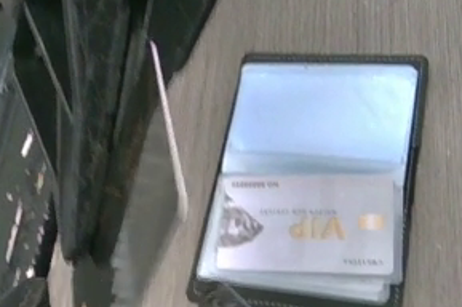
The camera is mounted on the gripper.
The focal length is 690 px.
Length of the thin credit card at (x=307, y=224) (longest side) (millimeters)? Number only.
88
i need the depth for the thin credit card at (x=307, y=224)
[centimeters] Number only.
34.9
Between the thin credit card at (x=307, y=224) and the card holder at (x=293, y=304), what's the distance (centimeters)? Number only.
4.2
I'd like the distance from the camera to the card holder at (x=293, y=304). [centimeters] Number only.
33.6
